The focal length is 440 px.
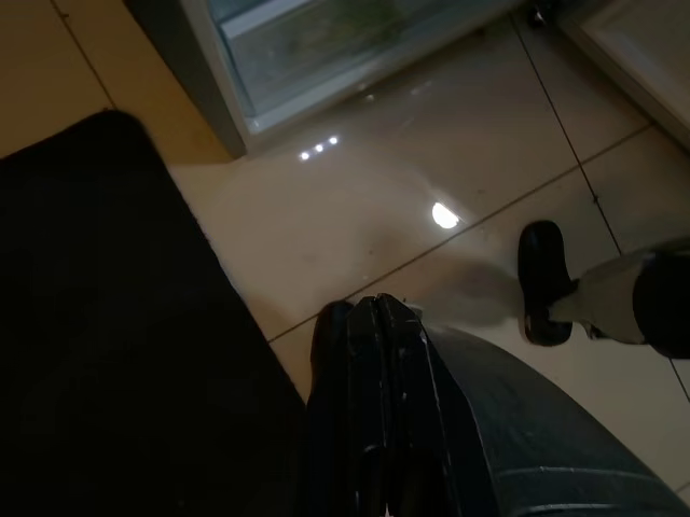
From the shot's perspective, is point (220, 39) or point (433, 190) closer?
point (220, 39)

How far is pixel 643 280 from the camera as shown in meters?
0.392

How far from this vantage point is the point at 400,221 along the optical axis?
0.661m

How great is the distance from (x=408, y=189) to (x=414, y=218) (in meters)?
0.045

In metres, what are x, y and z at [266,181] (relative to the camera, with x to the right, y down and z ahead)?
(-0.118, -0.110, 0.636)

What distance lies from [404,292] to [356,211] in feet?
0.463

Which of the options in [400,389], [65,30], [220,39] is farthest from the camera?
[65,30]

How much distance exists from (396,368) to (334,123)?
1.996 ft

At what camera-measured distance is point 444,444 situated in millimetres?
67

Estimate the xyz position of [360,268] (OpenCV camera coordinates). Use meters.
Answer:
(0.018, 0.017, 0.653)

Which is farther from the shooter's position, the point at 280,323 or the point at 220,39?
the point at 280,323

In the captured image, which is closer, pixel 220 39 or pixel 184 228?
pixel 220 39

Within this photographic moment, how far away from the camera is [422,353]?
3.27 inches

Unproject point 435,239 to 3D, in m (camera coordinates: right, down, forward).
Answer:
(0.131, -0.027, 0.667)

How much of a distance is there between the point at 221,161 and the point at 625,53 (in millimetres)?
577

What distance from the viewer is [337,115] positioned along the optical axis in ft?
2.125

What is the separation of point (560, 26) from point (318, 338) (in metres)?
0.572

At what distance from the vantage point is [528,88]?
0.685 m

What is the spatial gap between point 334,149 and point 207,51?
1.181 feet

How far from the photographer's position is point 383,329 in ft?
0.298

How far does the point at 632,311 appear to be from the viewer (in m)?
0.408

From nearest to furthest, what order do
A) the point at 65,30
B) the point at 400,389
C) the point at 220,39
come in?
the point at 400,389 < the point at 220,39 < the point at 65,30

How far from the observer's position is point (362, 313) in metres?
0.097
